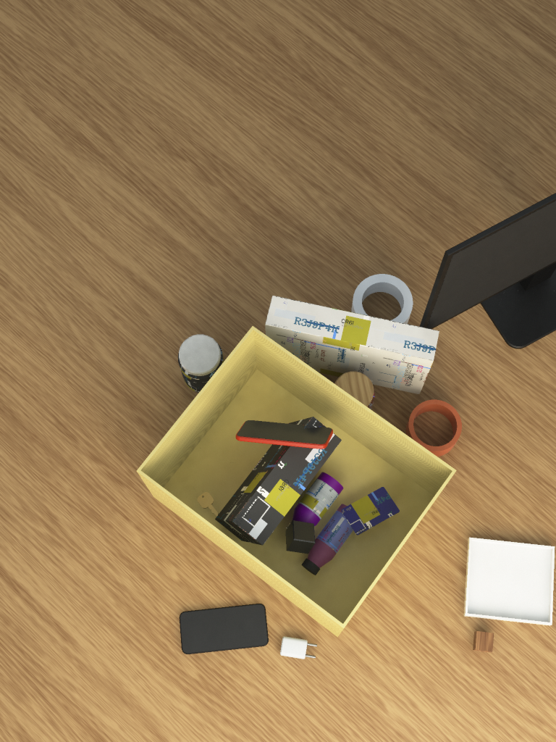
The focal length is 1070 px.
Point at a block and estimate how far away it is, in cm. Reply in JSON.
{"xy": [483, 641], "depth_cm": 178.6}
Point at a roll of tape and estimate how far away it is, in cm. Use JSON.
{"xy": [443, 410], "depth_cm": 190.5}
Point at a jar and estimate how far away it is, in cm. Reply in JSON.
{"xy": [199, 360], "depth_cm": 184.1}
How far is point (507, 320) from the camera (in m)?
1.969
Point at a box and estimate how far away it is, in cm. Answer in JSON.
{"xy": [353, 343], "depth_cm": 176.0}
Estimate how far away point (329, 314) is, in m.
1.774
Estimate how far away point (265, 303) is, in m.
1.995
